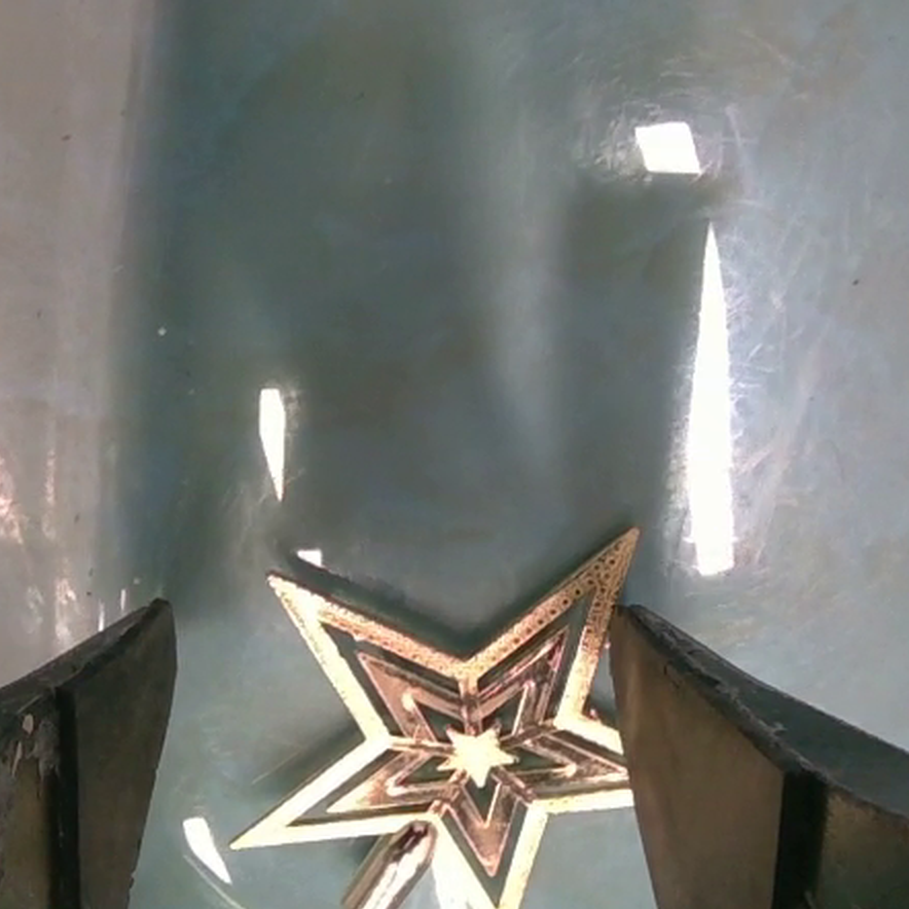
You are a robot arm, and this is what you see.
end effector tip to the star seen at (488, 751) distance	1.3 inches.
